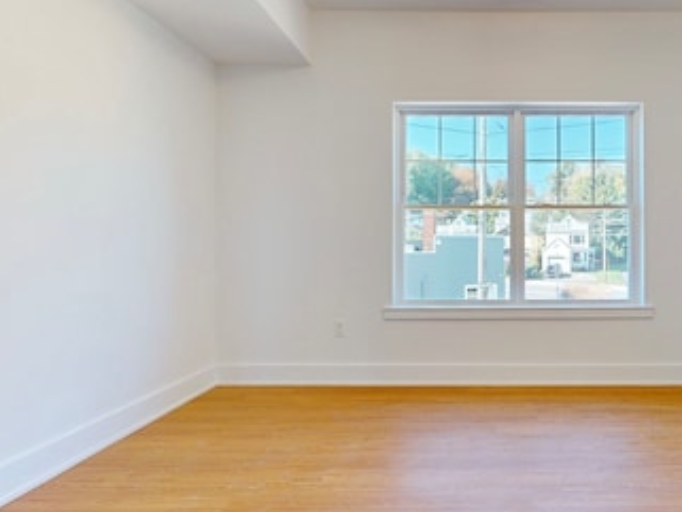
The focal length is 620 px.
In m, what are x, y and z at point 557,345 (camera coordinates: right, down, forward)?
(1.53, 0.63, 4.18)

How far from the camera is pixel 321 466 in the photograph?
2854 millimetres

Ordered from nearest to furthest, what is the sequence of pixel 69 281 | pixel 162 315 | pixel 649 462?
1. pixel 649 462
2. pixel 69 281
3. pixel 162 315

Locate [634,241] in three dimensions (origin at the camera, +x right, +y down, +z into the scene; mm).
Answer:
(2108, -105, 4154)

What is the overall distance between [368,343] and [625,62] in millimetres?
2695

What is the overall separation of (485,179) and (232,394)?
227 cm

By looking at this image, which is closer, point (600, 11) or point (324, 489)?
point (324, 489)

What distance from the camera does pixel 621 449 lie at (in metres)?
2.76

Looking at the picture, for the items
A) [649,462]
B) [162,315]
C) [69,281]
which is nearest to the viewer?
[649,462]

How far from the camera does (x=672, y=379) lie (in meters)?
3.98

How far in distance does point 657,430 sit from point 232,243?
3.05 meters

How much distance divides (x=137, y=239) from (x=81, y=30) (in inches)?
42.6

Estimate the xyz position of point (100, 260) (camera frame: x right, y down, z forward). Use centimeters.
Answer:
(-113, 2, 337)

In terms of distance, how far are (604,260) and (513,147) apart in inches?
41.7

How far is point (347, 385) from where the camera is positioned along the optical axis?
443 centimetres

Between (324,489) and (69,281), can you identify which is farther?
(69,281)

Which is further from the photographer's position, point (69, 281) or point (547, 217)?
point (547, 217)

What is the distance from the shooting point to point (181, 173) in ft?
13.8

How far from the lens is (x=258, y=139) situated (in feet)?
15.0

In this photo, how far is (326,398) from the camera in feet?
13.5

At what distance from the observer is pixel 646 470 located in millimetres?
2482

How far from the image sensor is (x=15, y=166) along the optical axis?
9.20ft

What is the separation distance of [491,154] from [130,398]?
109 inches
